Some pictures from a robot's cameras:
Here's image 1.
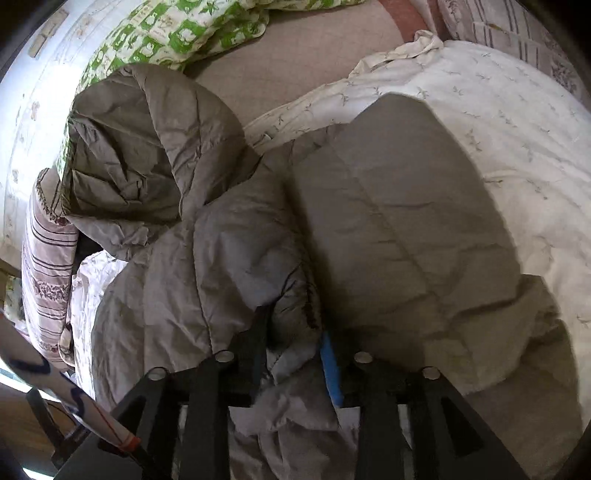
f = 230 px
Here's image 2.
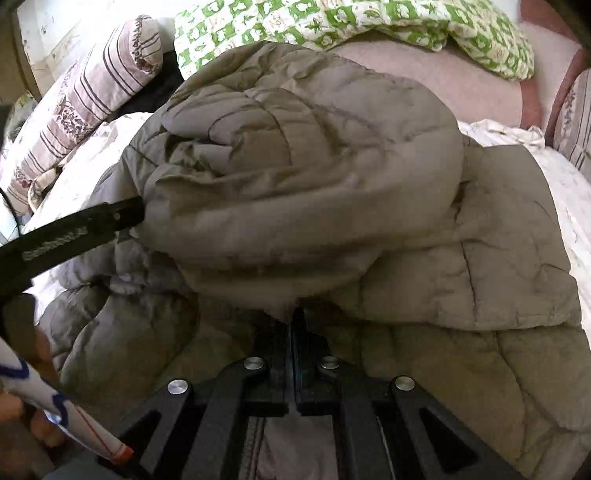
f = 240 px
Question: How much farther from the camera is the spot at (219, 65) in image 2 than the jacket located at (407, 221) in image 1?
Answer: 0.078 m

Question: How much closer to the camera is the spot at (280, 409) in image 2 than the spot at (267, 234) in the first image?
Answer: 0.053 m

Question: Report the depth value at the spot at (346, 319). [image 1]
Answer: 0.100 m

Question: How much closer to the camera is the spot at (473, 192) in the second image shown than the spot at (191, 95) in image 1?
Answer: 0.042 m

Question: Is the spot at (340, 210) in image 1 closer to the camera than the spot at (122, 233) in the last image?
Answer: yes

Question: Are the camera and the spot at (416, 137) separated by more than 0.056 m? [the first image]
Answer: yes

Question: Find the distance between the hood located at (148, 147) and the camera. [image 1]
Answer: 0.222 m

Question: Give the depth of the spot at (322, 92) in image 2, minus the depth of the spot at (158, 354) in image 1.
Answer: 0.028 m

